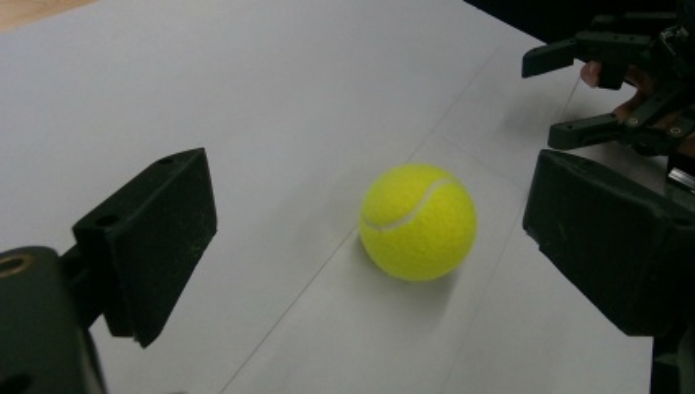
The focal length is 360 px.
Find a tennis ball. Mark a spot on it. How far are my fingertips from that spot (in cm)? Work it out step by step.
Where the fingertips would meet: pixel (363, 181), depth ≈ 10.8 cm
Tennis ball: pixel (418, 209), depth ≈ 17.7 cm
Forward = object depth - fingertip depth = 17.7 - 10.8 = 6.9 cm
Right of the fingertips ≈ 3.1 cm
Down from the fingertips ≈ 1.1 cm
Distance = sqrt(forward^2 + right^2 + down^2) = sqrt(6.9^2 + 3.1^2 + 1.1^2) = 7.6 cm
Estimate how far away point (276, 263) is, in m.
0.210
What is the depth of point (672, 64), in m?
0.251
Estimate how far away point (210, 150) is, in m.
0.244
